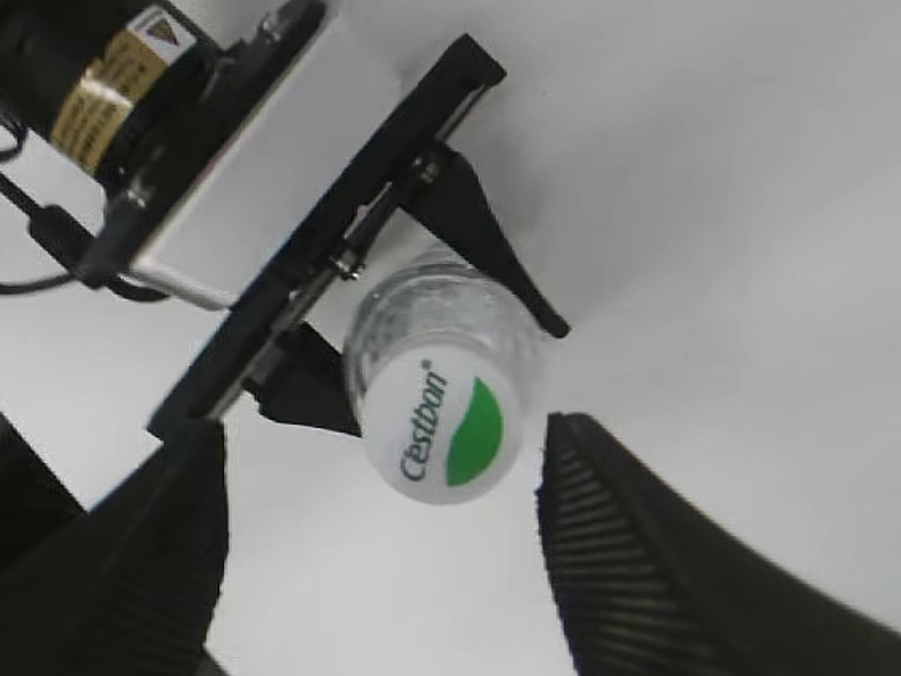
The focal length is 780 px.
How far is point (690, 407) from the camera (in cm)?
31.5
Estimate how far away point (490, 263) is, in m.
0.241
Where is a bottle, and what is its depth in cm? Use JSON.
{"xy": [444, 344], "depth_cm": 14.8}
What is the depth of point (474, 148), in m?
0.315
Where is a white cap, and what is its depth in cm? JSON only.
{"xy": [440, 411], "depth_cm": 14.6}
